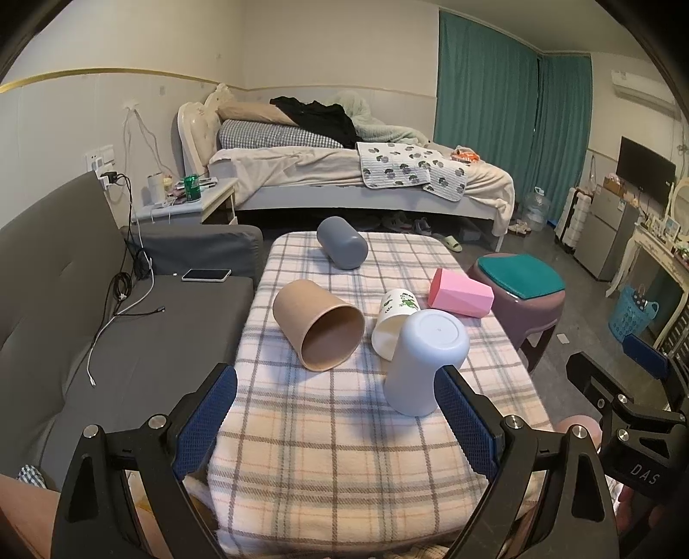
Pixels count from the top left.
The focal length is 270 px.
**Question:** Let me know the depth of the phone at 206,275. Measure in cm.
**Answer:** 80.2cm.

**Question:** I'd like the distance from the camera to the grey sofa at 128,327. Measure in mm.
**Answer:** 598mm.

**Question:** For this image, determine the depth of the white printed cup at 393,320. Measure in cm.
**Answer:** 29.3cm.

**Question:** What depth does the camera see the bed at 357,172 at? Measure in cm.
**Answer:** 139.4cm.

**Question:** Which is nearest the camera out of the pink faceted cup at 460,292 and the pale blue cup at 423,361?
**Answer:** The pale blue cup.

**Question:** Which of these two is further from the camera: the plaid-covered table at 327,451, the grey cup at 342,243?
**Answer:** The grey cup.

